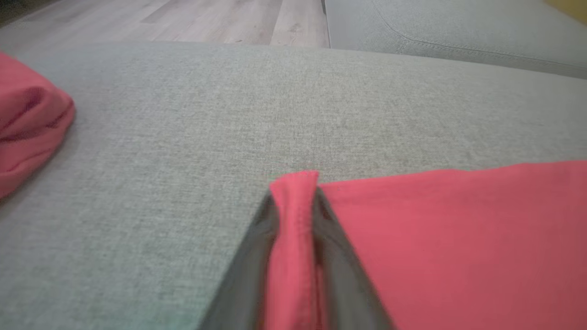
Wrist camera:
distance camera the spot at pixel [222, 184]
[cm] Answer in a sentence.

From the viewpoint of this photo, the spot at pixel [222, 184] is 10.3cm away.

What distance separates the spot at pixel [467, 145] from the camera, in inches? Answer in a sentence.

Measured from the camera, the spot at pixel [467, 145] is 4.9in away.

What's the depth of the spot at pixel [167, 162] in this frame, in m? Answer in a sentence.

The distance from the camera to the spot at pixel [167, 162] is 0.111m.

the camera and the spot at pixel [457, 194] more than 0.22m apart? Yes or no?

No.

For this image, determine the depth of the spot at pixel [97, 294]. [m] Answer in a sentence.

From the viewpoint of this photo, the spot at pixel [97, 294] is 0.074m away.

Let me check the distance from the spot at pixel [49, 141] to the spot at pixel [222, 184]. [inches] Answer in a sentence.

The real-world distance between the spot at pixel [49, 141] and the spot at pixel [222, 184] is approximately 3.8in.

